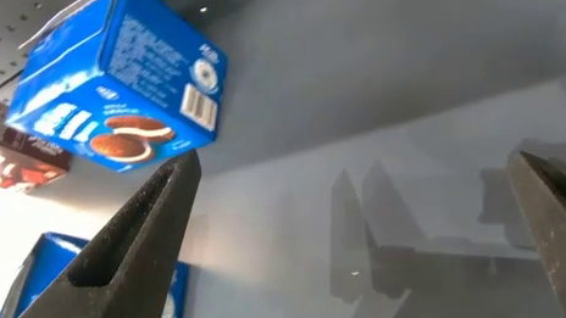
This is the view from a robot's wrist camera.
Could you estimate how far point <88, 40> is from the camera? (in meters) The depth of point <88, 40> is 0.252 m.
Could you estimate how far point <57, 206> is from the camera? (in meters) The depth of point <57, 206> is 0.397 m.
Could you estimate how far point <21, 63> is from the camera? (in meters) The depth of point <21, 63> is 0.444 m.
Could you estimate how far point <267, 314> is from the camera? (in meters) The depth of point <267, 314> is 0.213 m.
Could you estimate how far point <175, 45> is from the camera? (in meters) The depth of point <175, 45> is 0.284 m.
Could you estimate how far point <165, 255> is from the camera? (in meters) The depth of point <165, 255> is 0.102 m.
